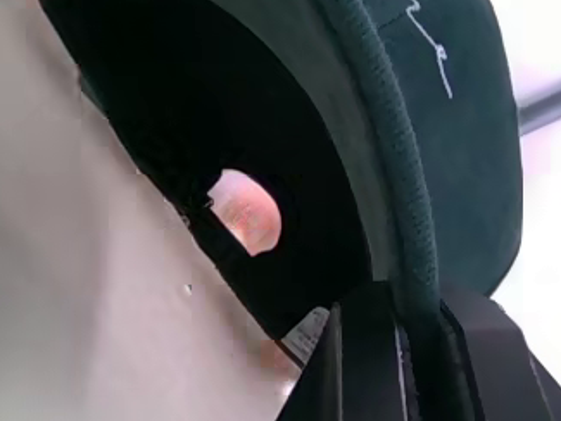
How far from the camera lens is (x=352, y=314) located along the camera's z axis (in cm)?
8.2

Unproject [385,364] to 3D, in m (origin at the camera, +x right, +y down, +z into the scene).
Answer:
(0.011, 0.017, 0.073)

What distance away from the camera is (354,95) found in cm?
8.0

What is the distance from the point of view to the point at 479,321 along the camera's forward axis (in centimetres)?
7.7

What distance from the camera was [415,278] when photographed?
0.082 metres

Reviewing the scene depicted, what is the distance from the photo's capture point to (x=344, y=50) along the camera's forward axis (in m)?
0.079

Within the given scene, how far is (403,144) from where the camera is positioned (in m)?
0.081

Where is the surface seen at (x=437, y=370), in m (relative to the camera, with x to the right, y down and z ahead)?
(0.018, 0.019, 0.078)

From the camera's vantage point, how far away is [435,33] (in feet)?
0.481

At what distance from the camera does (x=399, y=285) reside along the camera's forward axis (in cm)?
8.4

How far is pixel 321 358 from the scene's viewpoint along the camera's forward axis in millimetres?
77
